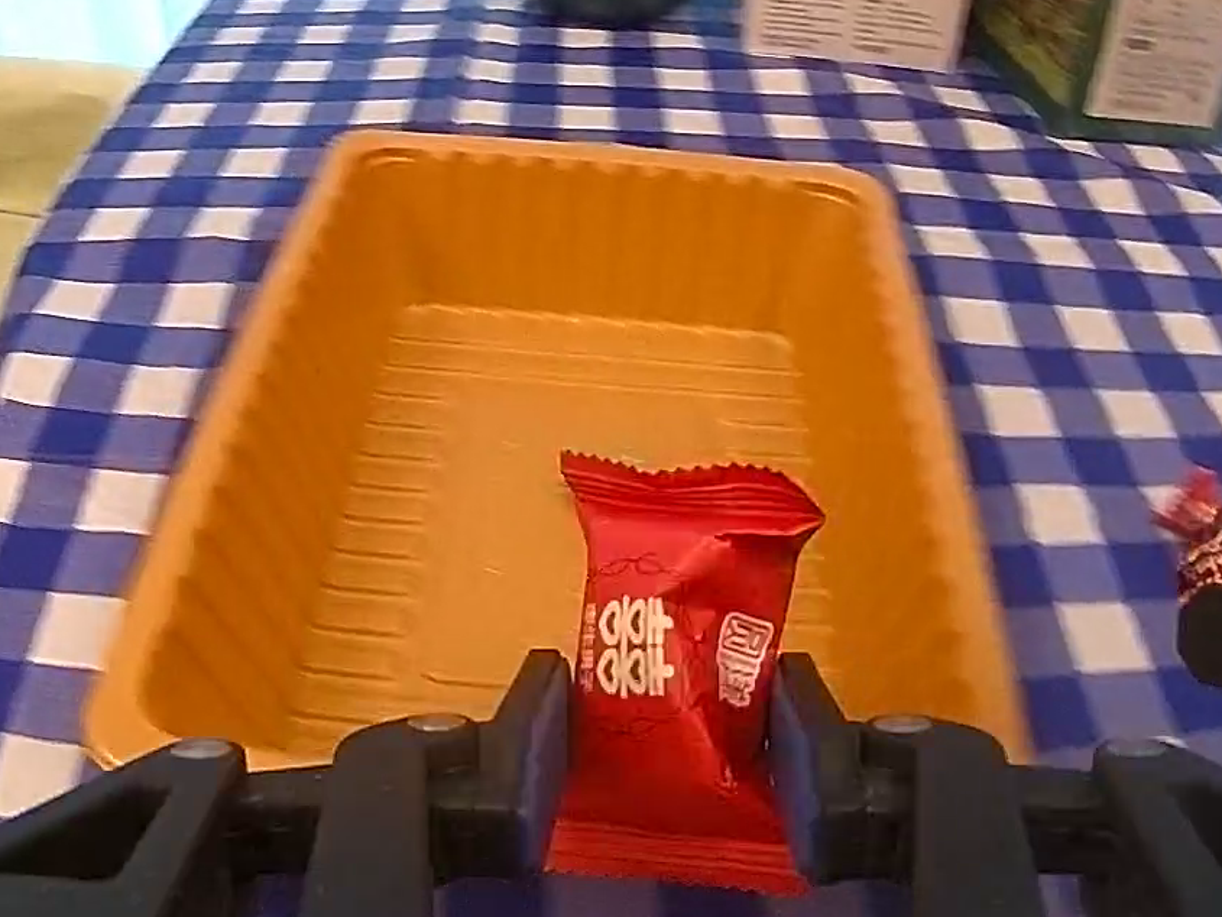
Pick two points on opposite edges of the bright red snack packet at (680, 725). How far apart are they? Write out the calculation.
Real size ≈ 5.9 cm
Edge pixels: (674, 883), (692, 467)
Size in the image = √((692 - 674)² + (883 - 467)²) = 416 px
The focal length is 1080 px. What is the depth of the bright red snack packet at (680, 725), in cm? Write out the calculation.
Depth = focal length · real size / size in the image = 1080 · 5.9 / 416 = 15.3 cm
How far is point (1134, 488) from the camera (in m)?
0.39
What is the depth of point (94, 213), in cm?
45.3
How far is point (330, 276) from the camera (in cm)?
35.6
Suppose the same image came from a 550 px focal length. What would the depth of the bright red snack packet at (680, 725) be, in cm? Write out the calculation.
Depth = focal length · real size / size in the image = 550 · 5.9 / 416 = 7.8 cm
